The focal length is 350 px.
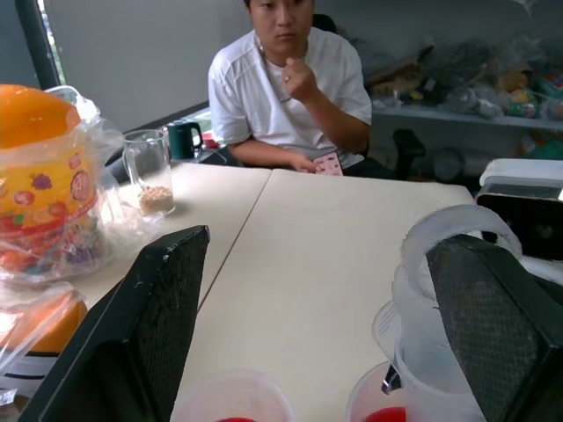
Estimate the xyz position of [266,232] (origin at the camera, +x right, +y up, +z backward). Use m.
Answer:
(-0.020, -0.027, -0.516)

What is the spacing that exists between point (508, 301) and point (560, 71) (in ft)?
5.830

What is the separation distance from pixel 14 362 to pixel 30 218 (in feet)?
0.537

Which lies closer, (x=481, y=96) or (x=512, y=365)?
(x=512, y=365)

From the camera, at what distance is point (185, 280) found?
82 millimetres

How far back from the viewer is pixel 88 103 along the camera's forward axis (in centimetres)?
45.0

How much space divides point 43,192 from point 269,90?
734 mm

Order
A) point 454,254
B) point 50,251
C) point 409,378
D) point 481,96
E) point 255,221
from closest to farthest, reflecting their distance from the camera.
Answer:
point 454,254 < point 409,378 < point 50,251 < point 255,221 < point 481,96

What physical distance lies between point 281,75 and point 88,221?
0.717 meters

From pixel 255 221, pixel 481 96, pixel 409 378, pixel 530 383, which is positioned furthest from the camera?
pixel 481 96

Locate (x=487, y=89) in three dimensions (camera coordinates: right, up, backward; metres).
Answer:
(0.846, 0.513, -1.399)

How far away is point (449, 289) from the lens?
8.7 centimetres

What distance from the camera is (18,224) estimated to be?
354 millimetres

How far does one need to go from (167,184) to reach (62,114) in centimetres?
20.2

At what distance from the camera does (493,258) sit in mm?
74

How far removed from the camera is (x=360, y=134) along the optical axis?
0.991 metres

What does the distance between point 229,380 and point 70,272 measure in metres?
0.283

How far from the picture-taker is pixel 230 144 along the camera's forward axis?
3.634 feet

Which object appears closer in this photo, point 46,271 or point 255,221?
point 46,271

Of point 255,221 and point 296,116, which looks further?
point 296,116

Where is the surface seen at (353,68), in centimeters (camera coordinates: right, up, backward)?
(20.1, 40.7, -95.9)

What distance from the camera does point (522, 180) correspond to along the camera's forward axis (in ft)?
0.520

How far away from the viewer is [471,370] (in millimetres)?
77
